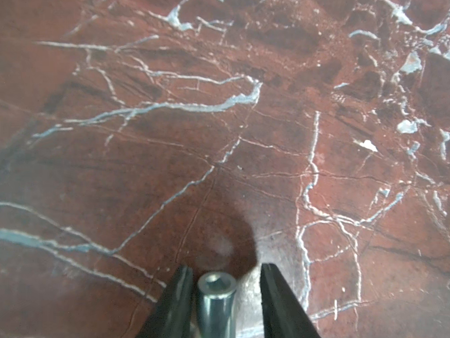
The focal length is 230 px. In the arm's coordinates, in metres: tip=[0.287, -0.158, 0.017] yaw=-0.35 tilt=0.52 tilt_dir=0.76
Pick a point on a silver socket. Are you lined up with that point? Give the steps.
Silver socket: pixel (215, 296)
Spot straight below the gripper: (225, 273)
Offset right in the picture ≈ -0.006 m
Offset up in the picture ≈ -0.004 m
Picture right, in the arm's axes = (cos(yaw), sin(yaw)) = (cos(-0.35), sin(-0.35)) = (0.939, -0.343)
Picture up, in the arm's axes = (-sin(yaw), cos(yaw)) = (0.343, 0.939)
Move = offset right * picture right + offset up * picture up = -0.006 * (0.939, -0.343) + (-0.004) * (0.343, 0.939) = (-0.007, -0.002) m
Goal = tip + move = (0.287, -0.158) + (-0.007, -0.002) = (0.280, -0.160) m
Length of the move = sqrt((-0.007)^2 + (-0.002)^2) = 0.007 m
Lined up (within 0.02 m)? 0.007 < 0.02, so yes
